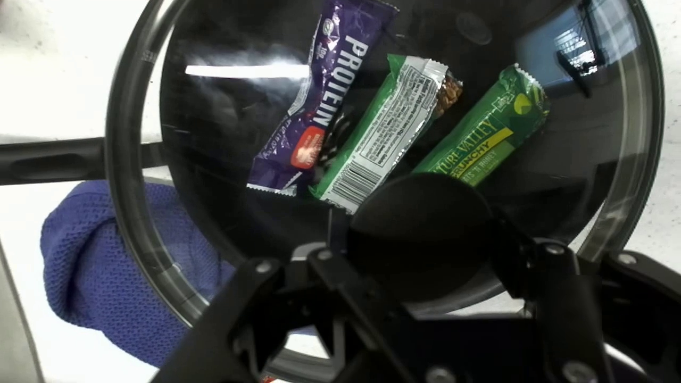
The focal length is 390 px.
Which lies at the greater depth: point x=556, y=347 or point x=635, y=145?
point x=635, y=145
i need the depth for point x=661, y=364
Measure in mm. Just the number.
103
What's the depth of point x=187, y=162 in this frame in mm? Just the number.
255
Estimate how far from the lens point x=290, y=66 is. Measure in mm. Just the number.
257
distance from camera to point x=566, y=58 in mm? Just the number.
248
